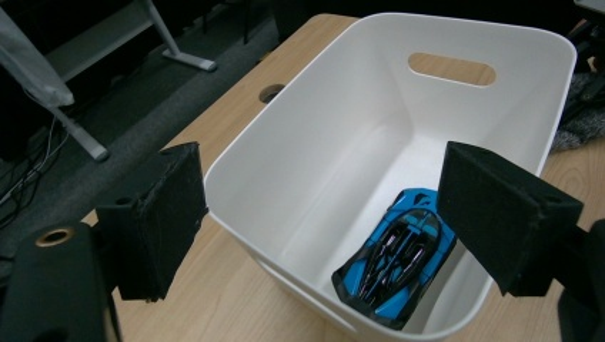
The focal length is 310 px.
the bin at 457,39 further than 65 centimetres from cam
Return a boolean.
=> False
Looking at this photo, what's the depth of the surface at 94,148?
=> In this image, the depth of the surface at 94,148 is roughly 156.4 centimetres.
Find the depth of the surface at 24,228.
=> The distance from the camera to the surface at 24,228 is 138.5 centimetres.
I need to know which of the surface at 344,274 and the surface at 234,94 is farther from the camera.
=> Between the surface at 234,94 and the surface at 344,274, the one that lies farther from the camera is the surface at 234,94.
